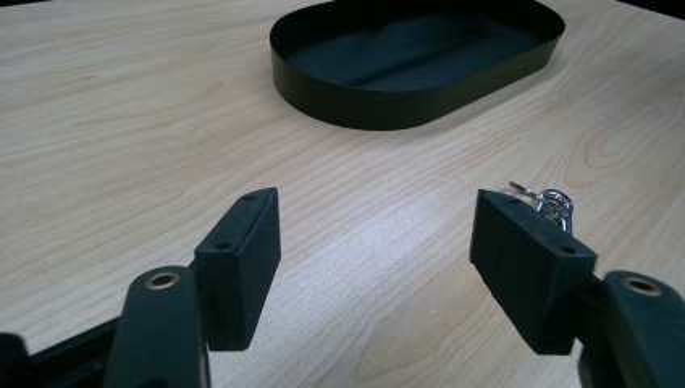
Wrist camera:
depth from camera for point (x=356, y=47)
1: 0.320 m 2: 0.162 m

1

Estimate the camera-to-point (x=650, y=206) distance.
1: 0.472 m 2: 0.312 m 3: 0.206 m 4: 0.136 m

3

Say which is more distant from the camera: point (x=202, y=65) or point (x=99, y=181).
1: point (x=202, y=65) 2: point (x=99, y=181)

1

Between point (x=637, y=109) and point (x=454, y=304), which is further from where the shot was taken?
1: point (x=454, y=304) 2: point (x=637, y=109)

2

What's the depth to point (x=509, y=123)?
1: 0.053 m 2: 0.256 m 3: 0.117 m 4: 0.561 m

2

